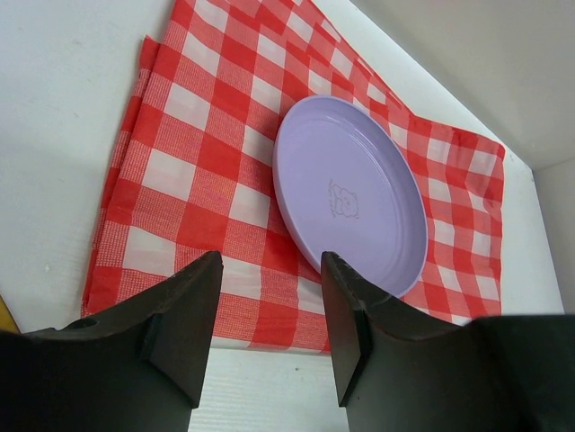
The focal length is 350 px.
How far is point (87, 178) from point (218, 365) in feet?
0.476

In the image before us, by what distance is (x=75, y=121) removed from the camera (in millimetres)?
219

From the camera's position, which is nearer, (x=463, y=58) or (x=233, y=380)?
(x=233, y=380)

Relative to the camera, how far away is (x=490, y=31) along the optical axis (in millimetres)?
530

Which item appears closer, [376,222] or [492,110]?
[376,222]

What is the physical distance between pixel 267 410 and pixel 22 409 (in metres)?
0.229

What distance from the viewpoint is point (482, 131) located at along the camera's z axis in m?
0.671

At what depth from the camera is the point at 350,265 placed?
12.48 inches

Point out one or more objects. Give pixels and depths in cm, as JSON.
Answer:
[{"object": "plate", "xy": [351, 193], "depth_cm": 34.9}]

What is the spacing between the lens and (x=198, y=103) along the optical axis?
10.43 inches

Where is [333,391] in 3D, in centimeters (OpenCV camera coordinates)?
(3.5, 13.7, 28.2)

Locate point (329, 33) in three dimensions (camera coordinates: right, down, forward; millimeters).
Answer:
(47, -222, 414)

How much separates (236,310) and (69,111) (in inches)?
6.50

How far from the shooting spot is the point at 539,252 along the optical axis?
0.674m

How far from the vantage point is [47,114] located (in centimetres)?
21.0

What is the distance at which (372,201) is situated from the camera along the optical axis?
1.199ft

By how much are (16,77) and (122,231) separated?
11.2cm
